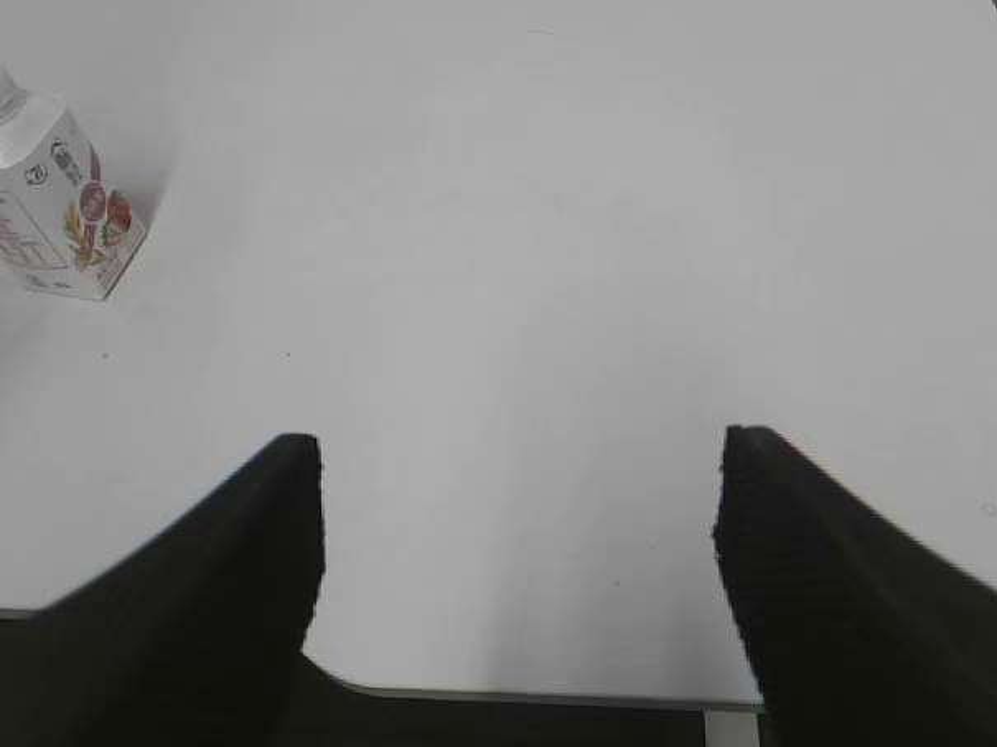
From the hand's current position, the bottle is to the left.
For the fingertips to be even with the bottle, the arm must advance 0.296 meters.
